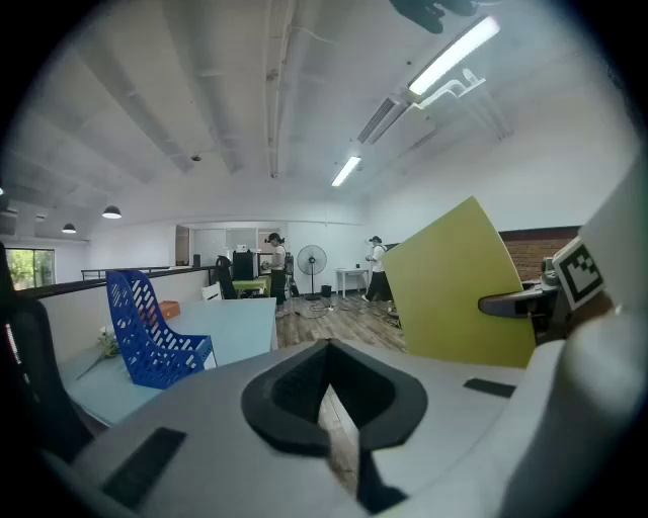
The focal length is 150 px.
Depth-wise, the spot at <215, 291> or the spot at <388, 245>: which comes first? spot at <215, 291>
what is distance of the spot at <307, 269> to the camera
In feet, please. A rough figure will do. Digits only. 13
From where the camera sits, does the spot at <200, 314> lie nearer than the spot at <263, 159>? Yes
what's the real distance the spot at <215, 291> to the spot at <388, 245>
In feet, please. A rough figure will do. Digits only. 12
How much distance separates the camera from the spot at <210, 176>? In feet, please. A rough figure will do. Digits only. 11
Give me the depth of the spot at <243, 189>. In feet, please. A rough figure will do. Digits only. 12
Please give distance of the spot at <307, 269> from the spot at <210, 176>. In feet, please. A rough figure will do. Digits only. 12
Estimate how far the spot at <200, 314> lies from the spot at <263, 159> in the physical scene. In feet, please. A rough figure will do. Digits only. 12
